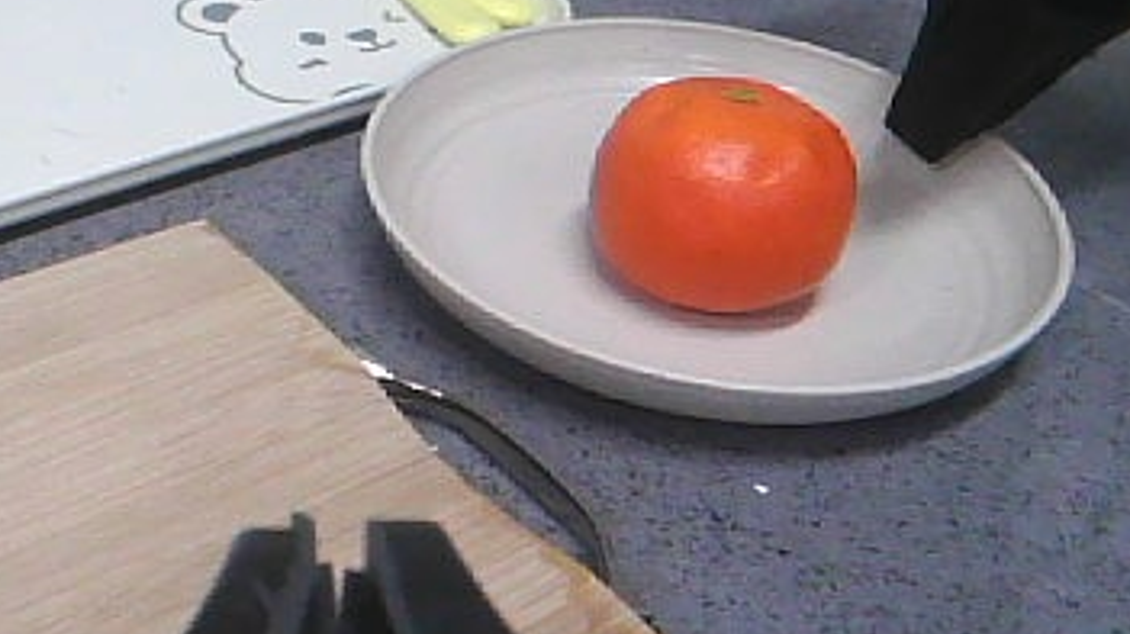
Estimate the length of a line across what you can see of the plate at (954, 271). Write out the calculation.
True size ~ 19.3 cm
Opposite edges: (366, 144), (1060, 299)
Apparent size = sqrt((1060 - 366)**2 + (299 - 144)**2) = 711 px
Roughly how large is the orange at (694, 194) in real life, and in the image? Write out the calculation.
True size ~ 6.8 cm
Opposite edges: (593, 194), (854, 194)
Apparent size = 854 - 593 = 261 px
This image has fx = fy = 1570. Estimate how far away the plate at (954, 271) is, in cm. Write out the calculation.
Depth = focal length * true size / apparent size = 1570 * 19.3 / 711 = 42.6 cm
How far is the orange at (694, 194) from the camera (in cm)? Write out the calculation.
Depth = focal length * true size / apparent size = 1570 * 6.8 / 261 = 40.9 cm
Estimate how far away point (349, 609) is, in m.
0.120
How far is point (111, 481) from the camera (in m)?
0.357
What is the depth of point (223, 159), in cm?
49.5
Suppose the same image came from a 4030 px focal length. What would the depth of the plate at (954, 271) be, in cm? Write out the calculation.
Depth = focal length * true size / apparent size = 4030 * 19.3 / 711 = 109.4 cm
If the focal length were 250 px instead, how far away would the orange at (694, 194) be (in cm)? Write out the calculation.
Depth = focal length * true size / apparent size = 250 * 6.8 / 261 = 6.5 cm
